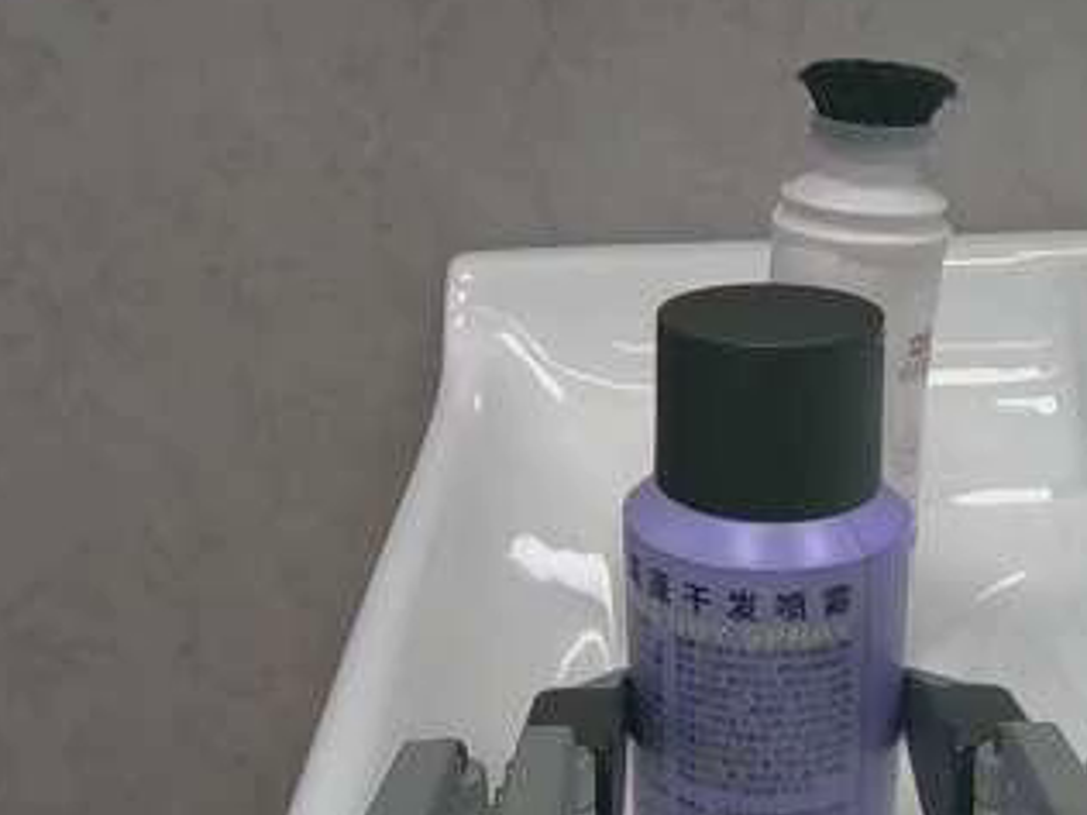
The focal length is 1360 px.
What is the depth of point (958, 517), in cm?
42.7
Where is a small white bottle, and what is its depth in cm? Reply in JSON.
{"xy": [858, 225], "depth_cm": 28.8}
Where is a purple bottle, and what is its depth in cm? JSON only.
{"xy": [768, 541], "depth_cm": 19.7}
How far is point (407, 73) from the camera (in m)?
0.459
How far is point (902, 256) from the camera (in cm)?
28.9
